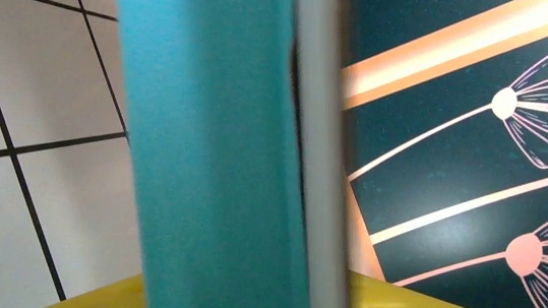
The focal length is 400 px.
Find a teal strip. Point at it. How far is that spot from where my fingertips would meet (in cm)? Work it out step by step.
Where the fingertips would meet: at (241, 285), depth ≈ 9.3 cm
Teal strip: at (214, 144), depth ≈ 5.5 cm
Ahead = object depth − fingertip depth = 5.5 − 9.3 = -3.8 cm
Right of the fingertips ≈ -0.5 cm
Down from the fingertips ≈ -3.3 cm
Total distance = √(ahead² + right² + down²) = √((-3.8)² + (-0.5)² + (-3.3)²) = 5.1 cm
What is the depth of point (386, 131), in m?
0.42
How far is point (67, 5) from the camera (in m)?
0.29
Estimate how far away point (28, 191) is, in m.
0.21
